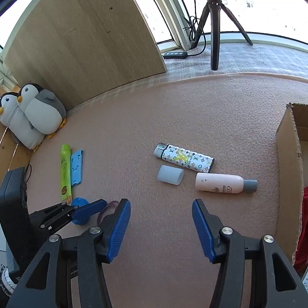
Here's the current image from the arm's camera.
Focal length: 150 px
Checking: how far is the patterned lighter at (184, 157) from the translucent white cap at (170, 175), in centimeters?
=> 2.9 cm
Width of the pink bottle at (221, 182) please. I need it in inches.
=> 0.8 in
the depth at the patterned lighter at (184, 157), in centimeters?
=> 18.6 cm
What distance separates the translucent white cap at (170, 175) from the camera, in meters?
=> 0.184 m
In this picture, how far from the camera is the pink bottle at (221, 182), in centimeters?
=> 14.9 cm
